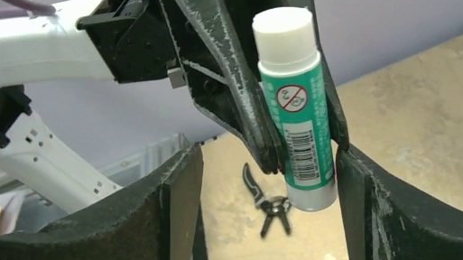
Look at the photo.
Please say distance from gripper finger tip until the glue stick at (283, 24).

6 centimeters

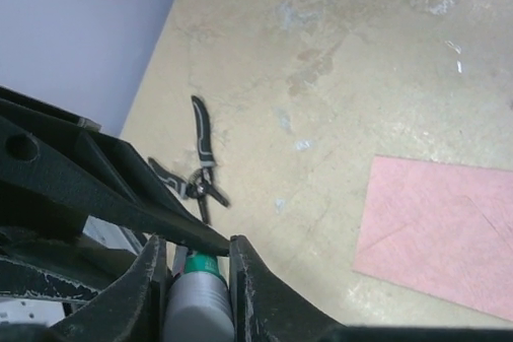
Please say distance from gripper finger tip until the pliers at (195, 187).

44 centimeters

